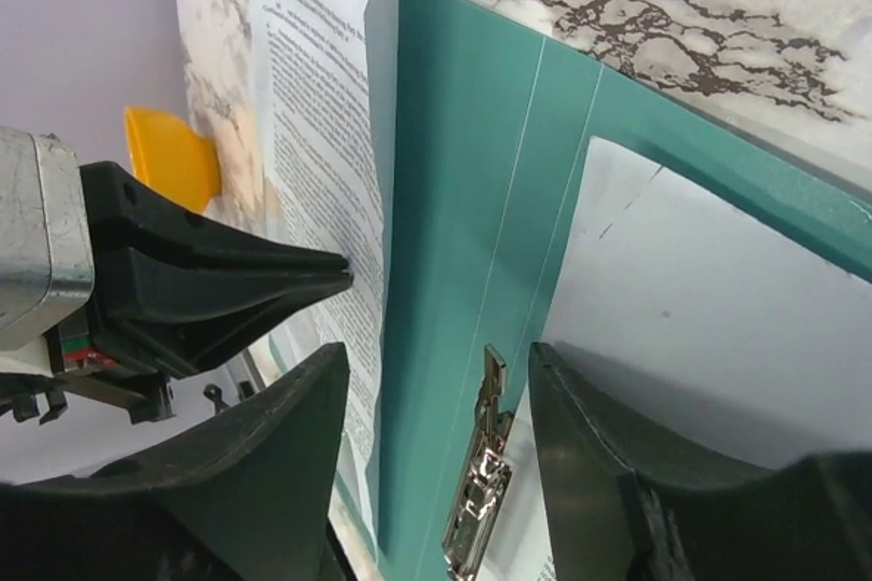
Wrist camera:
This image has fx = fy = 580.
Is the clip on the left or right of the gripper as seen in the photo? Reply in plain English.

Hmm, right.

